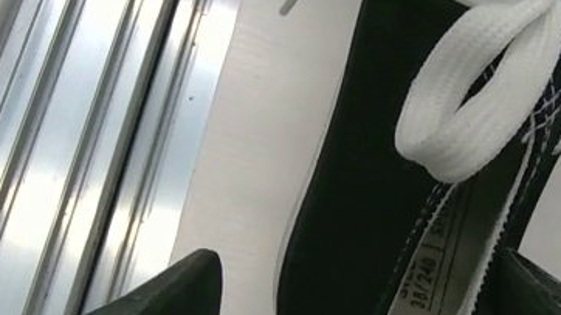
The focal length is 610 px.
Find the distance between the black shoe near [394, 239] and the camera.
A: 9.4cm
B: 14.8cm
B: 14.8cm
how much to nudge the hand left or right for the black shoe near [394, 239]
1.0cm right
